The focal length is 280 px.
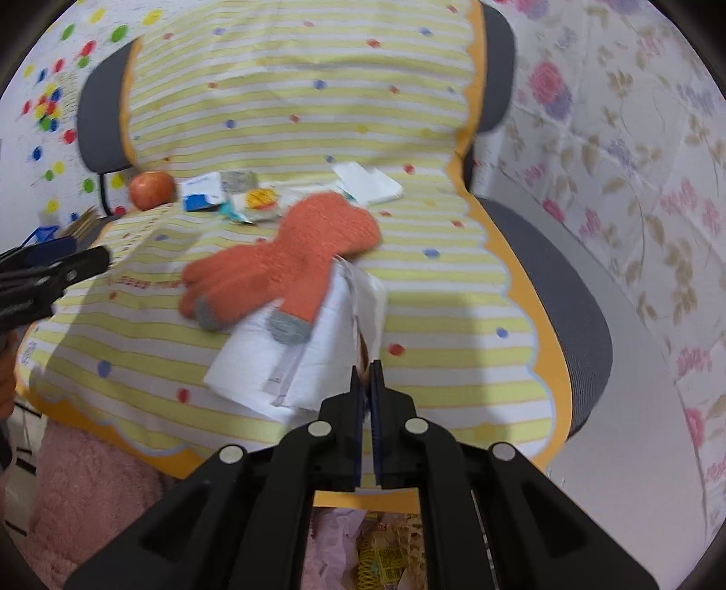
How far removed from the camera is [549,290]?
0.701 feet

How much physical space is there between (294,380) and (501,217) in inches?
12.02

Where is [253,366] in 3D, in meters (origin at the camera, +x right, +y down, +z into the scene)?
(-0.065, 0.036, 0.156)

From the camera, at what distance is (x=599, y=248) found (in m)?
0.36

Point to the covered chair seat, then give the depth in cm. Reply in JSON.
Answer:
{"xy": [453, 376], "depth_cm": 16.3}

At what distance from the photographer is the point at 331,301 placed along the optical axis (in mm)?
182

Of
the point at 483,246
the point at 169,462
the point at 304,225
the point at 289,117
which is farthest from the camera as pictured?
the point at 289,117

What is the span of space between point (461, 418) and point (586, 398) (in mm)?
112

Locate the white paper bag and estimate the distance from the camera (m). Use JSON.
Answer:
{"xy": [295, 359], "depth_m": 0.159}

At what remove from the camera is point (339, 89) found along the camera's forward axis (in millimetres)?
291

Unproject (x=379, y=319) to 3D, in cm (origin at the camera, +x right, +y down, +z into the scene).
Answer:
(1.1, 0.9, 18.6)

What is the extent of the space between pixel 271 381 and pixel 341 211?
14.6 cm

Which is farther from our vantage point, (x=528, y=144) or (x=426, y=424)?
(x=528, y=144)

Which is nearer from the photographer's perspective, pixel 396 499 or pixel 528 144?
pixel 396 499

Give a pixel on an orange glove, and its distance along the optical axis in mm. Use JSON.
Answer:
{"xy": [290, 258], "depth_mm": 207}

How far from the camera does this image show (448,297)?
209mm

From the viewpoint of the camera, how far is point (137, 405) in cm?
14.1

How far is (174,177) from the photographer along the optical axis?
0.36 meters

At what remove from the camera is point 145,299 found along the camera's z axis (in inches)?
7.43

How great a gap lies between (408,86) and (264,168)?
24.2cm
